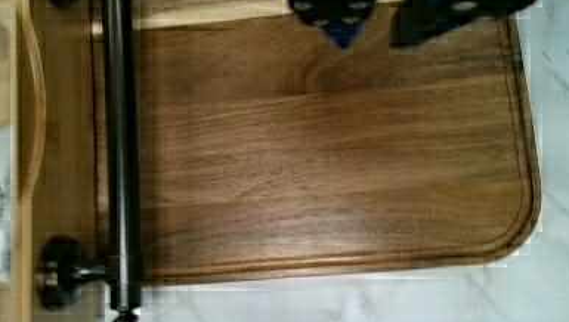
Relative to the camera, is the spot at 31,39 nearer than the spot at 268,300? Yes or no?
Yes
What's the depth to the spot at 111,89? (Unit: cm) Number only.
32.3
I'd like to know the distance between the spot at 89,108 and the spot at 268,300. (Unit: cm) Number only.
21.9
What's the distance from my viewpoint to the spot at 272,200? (Unit: cm) Number only.
37.8
22 centimeters — is the spot at 89,108 closer than that to the camera? Yes or no?
No
The spot at 290,34 closer than 60 centimeters to the lens? Yes or no?
Yes
What distance separates the spot at 84,135 from the camera? (Unit: cm) Number only.
37.0
